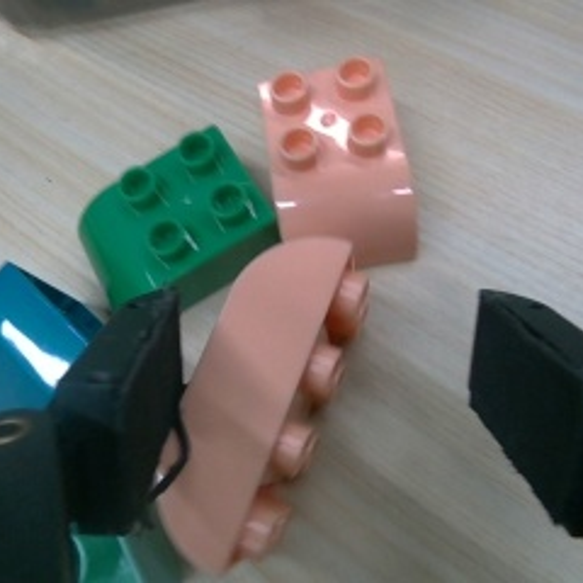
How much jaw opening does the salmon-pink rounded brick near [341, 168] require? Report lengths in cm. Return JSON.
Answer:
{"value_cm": 3.1}
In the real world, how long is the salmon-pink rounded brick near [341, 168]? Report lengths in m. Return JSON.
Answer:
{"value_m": 0.048}
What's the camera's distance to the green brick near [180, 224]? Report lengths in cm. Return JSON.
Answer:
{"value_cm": 11.8}
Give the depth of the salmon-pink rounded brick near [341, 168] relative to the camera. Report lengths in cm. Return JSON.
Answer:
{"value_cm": 12.1}
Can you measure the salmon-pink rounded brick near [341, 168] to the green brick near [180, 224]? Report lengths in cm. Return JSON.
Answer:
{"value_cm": 3.9}
